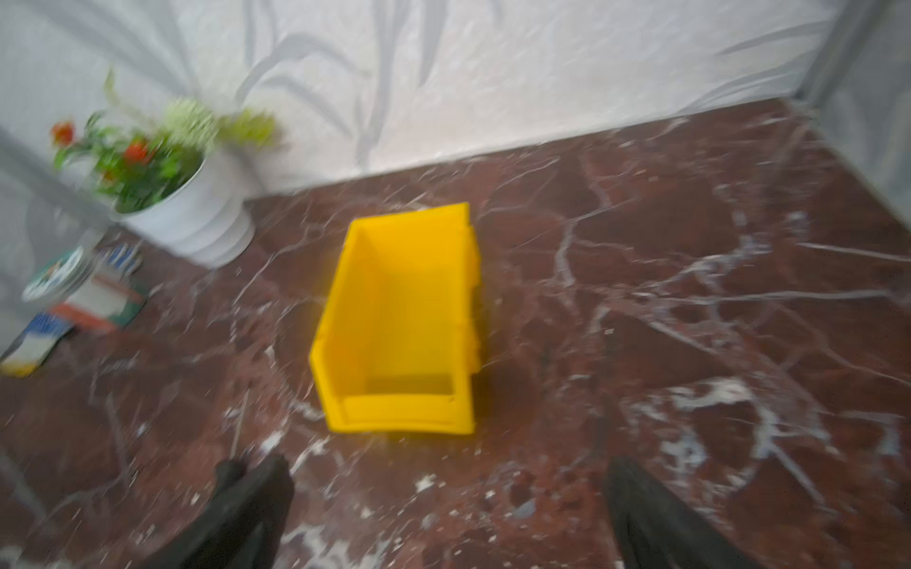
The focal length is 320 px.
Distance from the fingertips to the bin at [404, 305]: twenty-six centimetres.
